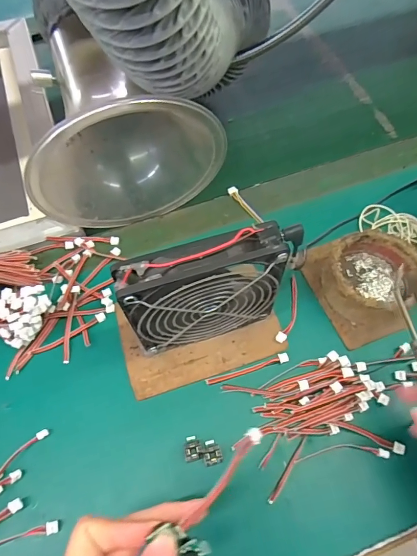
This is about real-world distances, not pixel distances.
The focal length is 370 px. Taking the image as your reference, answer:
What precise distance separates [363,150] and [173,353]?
0.344 m

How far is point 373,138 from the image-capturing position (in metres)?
0.472

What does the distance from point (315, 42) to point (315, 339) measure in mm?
479

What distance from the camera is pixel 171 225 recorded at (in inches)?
16.20

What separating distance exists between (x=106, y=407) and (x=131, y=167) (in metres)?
0.231

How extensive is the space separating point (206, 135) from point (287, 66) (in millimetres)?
291

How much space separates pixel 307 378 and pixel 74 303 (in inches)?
8.98

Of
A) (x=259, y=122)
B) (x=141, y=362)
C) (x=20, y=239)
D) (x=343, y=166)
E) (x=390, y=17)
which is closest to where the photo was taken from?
(x=141, y=362)

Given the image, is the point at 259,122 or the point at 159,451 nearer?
the point at 159,451

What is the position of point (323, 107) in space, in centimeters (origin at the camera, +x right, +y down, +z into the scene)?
(15.0, -22.2, 48.4)

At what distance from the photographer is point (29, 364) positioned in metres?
0.336

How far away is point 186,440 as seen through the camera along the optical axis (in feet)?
0.994

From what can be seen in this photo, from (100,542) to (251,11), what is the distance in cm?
44.2

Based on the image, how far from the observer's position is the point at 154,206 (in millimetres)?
409

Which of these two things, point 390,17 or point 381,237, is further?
point 390,17

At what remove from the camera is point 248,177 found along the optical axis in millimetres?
479

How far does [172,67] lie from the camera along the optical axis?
26.4 cm

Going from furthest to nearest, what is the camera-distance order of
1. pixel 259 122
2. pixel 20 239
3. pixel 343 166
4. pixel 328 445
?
pixel 259 122
pixel 343 166
pixel 20 239
pixel 328 445

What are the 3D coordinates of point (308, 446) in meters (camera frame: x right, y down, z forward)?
(0.081, 0.136, 0.297)

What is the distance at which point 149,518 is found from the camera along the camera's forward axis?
19.6 cm

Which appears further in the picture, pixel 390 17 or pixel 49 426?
pixel 390 17

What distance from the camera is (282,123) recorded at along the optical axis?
48.0cm

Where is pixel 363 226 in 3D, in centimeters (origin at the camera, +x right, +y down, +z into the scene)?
(16.7, -5.5, 39.8)
